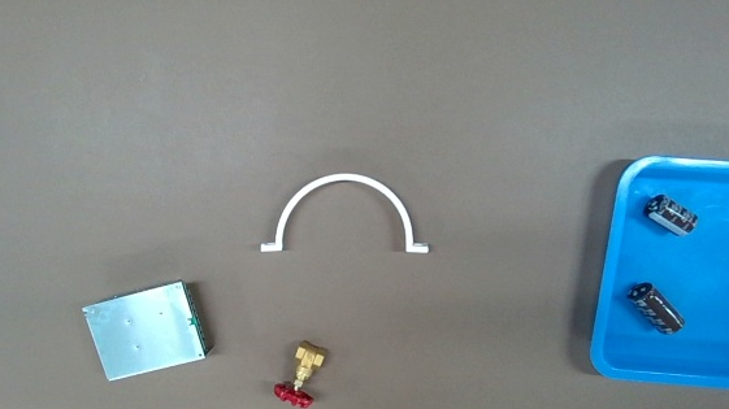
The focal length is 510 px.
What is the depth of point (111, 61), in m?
0.60
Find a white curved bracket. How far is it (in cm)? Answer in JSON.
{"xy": [274, 247], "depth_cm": 59.8}
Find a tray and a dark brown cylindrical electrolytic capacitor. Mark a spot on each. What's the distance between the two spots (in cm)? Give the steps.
Tray: at (686, 266), depth ≈ 60.3 cm
Dark brown cylindrical electrolytic capacitor: at (643, 294), depth ≈ 58.6 cm
Gap in the image plane ≈ 7.1 cm
Depth gap = 60.3 − 58.6 = 1.7 cm
Distance = √(gap in the image plane² + depth gap²) = √(7.1² + 1.7²) = 7.3 cm
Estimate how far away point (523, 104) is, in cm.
58.2
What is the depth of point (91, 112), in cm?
60.7
